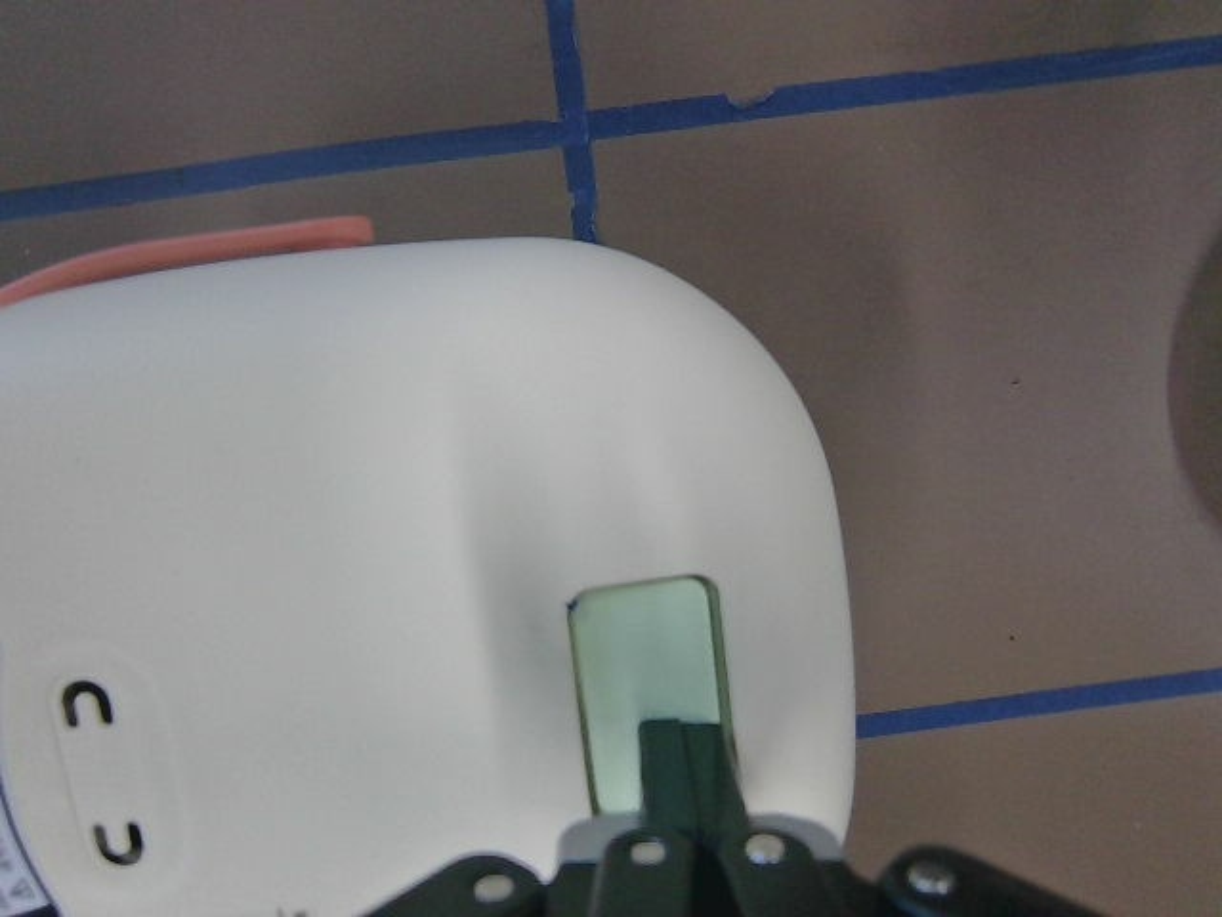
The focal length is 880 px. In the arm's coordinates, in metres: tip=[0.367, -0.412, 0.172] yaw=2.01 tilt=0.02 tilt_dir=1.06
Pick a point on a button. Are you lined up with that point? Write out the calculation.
Button: pixel (646, 658)
Going straight down, the gripper lands at: (641, 559)
Error right in the image ~ -0.006 m
Error up in the image ~ 0.026 m (measured parallel to the ground, though from here the point appears below the landing spot)
Image right, in the arm's axes = (cos(yaw), sin(yaw)) = (cos(2.01), sin(2.01)) = (-0.425, 0.905)
Image up, in the arm's axes = (-sin(yaw), cos(yaw)) = (-0.905, -0.425)
Move = error right * image right + error up * image up = -0.006 * (-0.425, 0.905) + 0.026 * (-0.905, -0.425) = (-0.021, -0.016) m
Target = tip + move = (0.367, -0.412) + (-0.021, -0.016) = (0.346, -0.428) m
Length of the move = sqrt((-0.021)**2 + (-0.016)**2) = 0.026 m
Lined up (within 0.02 m)? 0.026 >= 0.02, so no
